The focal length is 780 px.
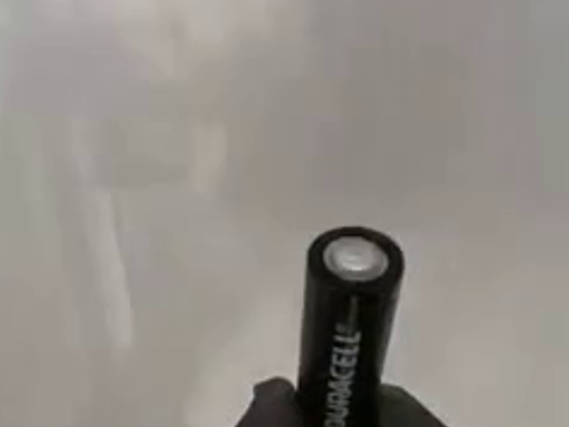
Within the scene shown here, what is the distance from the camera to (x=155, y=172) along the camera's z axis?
0.462ft

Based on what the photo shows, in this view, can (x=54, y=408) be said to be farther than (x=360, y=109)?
Yes

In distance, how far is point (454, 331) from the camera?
0.489 ft

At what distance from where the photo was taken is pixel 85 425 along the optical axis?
16.1cm

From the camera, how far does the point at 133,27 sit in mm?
132

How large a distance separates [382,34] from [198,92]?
32 millimetres

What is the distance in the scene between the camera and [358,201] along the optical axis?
14.1 cm

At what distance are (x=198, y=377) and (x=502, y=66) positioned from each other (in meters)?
0.081

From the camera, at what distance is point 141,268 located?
147 millimetres

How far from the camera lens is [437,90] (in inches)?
5.27

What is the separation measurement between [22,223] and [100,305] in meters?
0.022

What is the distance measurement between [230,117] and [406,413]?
64 mm

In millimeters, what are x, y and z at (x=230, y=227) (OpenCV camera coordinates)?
(-10, 3, 144)

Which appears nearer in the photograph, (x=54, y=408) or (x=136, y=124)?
(x=136, y=124)

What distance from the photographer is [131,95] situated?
136 millimetres

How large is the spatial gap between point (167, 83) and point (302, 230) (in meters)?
0.035

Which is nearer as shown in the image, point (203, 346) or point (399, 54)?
point (399, 54)

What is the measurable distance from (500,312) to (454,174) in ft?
0.094

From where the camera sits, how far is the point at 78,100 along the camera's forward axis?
13.7cm

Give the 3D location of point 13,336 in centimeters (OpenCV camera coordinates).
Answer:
(-5.5, 2.5, 15.4)

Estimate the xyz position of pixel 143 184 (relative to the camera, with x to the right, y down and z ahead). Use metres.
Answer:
(-0.026, -0.005, 0.142)
